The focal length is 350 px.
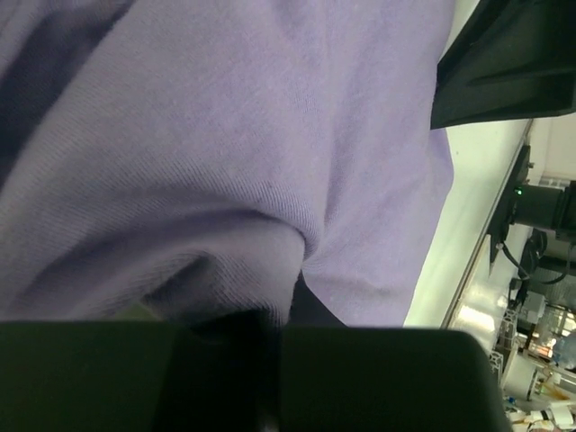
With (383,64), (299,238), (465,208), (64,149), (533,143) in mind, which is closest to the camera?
(64,149)

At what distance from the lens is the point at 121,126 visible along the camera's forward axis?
80 millimetres

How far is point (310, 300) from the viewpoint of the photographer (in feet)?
0.309

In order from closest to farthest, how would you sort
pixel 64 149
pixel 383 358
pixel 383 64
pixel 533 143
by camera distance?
1. pixel 383 358
2. pixel 64 149
3. pixel 383 64
4. pixel 533 143

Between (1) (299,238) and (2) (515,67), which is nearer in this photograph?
(1) (299,238)

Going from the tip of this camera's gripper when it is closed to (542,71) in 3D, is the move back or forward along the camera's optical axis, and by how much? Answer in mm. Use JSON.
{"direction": "forward", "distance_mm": 29}

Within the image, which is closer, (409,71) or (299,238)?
(299,238)

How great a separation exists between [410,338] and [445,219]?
33.6 centimetres

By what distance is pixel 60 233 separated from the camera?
0.079m

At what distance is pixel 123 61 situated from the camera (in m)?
0.081

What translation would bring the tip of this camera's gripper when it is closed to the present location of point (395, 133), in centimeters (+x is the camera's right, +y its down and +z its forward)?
(6.3, -6.2, 3.7)

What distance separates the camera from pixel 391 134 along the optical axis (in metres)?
0.185

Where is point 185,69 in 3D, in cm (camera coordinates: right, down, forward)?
(-2.5, -3.7, 8.6)

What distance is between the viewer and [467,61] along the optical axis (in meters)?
0.186

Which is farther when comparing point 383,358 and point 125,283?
point 125,283

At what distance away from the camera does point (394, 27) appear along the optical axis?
0.168m

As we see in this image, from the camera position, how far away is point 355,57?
0.506ft

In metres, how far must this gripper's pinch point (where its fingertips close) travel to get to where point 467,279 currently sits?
0.405

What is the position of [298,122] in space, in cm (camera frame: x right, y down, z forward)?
(0.3, -2.9, 10.6)

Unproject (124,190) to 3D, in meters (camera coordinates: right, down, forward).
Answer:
(-0.038, -0.007, 0.081)

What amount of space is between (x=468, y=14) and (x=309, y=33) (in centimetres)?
21.6

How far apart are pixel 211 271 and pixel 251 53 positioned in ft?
0.191

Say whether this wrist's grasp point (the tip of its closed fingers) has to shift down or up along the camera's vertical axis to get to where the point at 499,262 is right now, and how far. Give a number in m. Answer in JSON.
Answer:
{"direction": "down", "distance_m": 0.057}

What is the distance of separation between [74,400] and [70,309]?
0.194ft

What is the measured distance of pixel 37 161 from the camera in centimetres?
7.5

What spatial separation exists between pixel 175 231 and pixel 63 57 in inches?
1.97

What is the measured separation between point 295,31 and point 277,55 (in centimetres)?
1.3
